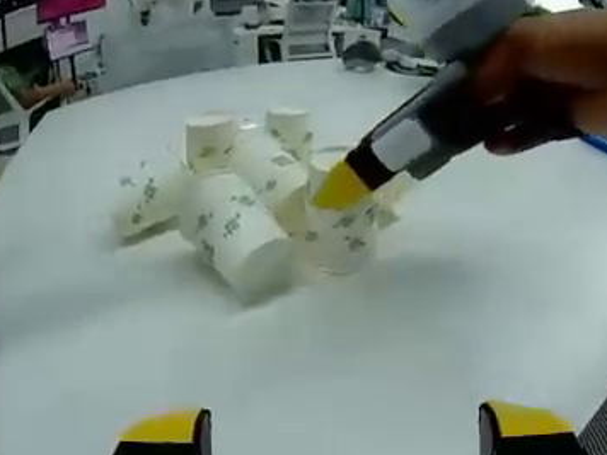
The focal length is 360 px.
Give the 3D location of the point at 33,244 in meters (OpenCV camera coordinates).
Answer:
(-0.311, 0.015, 0.326)

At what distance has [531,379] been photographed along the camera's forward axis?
190 millimetres

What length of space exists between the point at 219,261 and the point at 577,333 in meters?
0.282

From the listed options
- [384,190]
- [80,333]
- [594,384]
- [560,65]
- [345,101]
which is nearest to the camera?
[560,65]

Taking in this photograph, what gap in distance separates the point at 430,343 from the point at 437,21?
200 mm

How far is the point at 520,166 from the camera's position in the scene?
18.38 inches

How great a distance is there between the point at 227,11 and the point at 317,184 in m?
5.159

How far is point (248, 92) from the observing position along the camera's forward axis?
77.7 centimetres

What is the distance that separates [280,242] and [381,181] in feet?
0.262

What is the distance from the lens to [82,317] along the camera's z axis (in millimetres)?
246

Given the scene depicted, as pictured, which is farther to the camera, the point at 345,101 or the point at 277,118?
the point at 345,101

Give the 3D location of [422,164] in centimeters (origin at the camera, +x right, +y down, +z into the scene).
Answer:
(6.9, -3.8, 20.2)

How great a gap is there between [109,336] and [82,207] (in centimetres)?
22.4

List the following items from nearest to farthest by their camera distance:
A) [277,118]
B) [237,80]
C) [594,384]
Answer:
1. [594,384]
2. [277,118]
3. [237,80]

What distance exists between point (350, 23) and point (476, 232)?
152.60 inches

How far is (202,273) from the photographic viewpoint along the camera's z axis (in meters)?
0.288

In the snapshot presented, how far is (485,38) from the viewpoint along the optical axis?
0.148 meters

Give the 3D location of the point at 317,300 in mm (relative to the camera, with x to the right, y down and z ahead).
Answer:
(10, 54, 262)

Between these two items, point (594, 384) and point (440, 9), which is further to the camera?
point (594, 384)

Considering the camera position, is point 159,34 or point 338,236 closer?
point 338,236

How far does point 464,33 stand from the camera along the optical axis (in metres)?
0.151

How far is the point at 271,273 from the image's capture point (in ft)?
0.833

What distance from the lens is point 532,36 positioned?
13.0 cm
